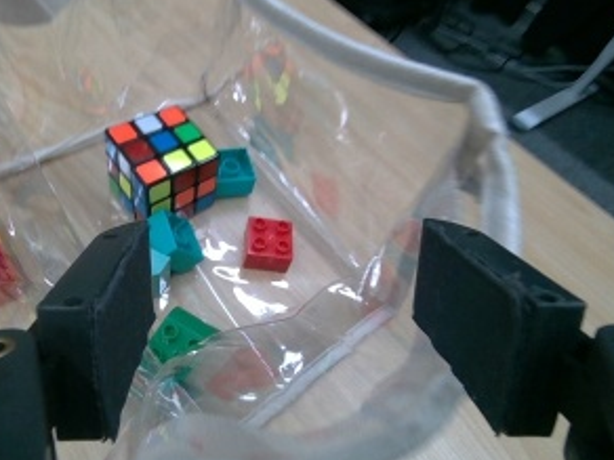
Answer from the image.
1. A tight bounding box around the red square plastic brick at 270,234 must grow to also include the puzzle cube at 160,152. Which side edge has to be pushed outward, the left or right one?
Left.
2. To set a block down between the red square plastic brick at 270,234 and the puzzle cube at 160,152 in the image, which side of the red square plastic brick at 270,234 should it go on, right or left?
Left.
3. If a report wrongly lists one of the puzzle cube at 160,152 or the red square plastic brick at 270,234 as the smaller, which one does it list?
The puzzle cube.
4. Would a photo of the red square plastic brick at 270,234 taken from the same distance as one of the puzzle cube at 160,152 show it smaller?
Yes.
